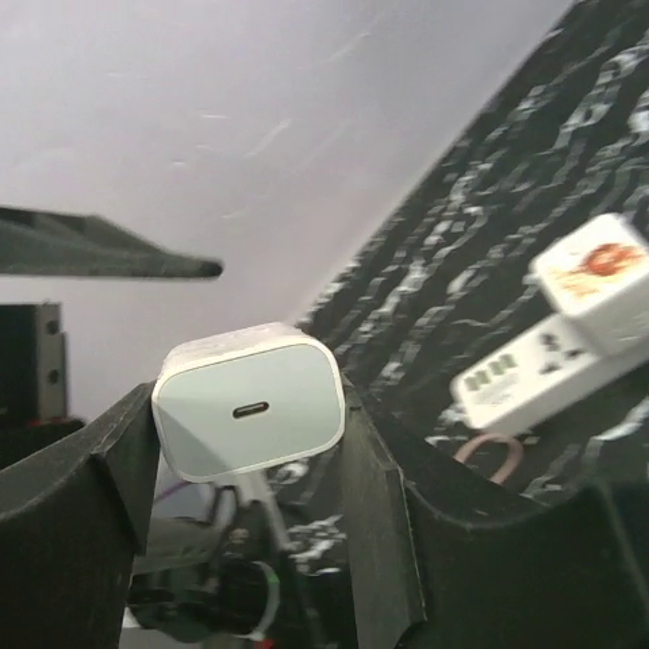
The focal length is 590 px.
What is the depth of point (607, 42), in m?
0.522
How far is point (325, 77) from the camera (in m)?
0.608
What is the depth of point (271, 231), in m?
0.691
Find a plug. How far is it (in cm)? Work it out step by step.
Position in the image: (603, 277)
Endpoints: (569, 235), (648, 338)
Size in the image = √((648 − 569)² + (338 − 235)²) = 130 px
Real size ≈ 7.6 cm
Depth = focal length × real size / size in the image = 590 × 7.6 / 130 = 34.5 cm
